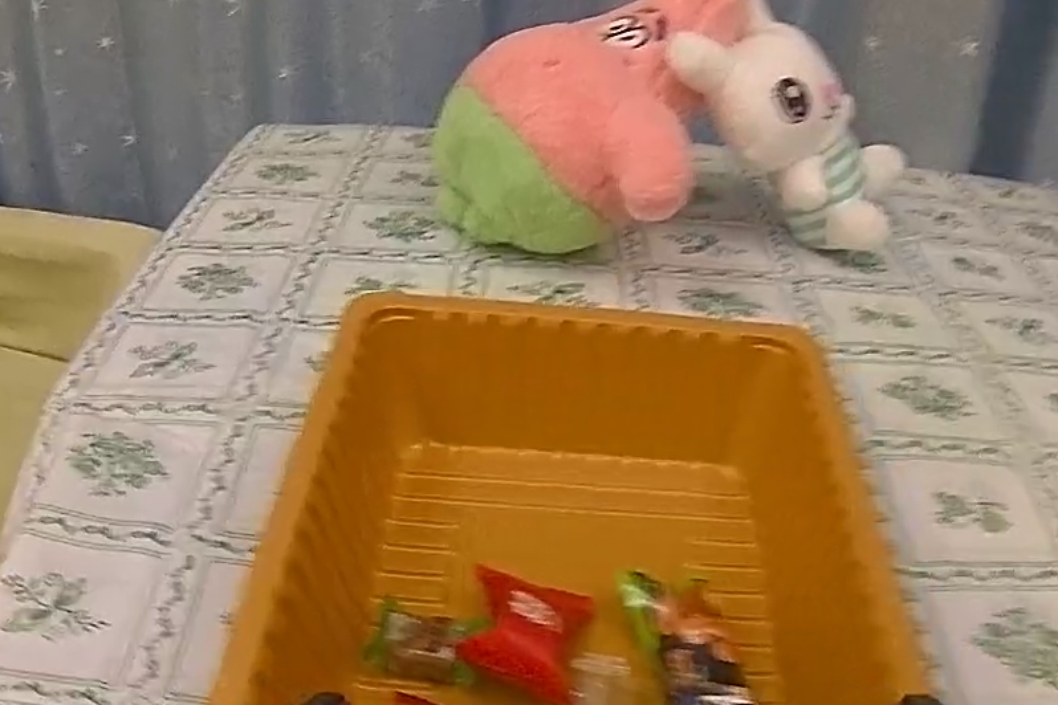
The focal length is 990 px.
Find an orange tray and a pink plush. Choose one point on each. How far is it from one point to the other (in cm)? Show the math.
Orange tray: pixel (568, 447), depth: about 45.6 cm
Pink plush: pixel (582, 141), depth: about 54.0 cm
Offset across the image: about 17.6 cm
Depth offset = 54.0 - 45.6 = 8.4 cm
Straight-line distance = sqrt(offset across the image^2 + depth offset^2) = sqrt(17.6^2 + 8.4^2) = 19.5 cm
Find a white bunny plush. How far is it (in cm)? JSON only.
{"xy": [773, 93], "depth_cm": 57.7}
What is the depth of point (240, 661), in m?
0.27
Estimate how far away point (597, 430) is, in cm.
45.3
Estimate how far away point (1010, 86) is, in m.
0.85
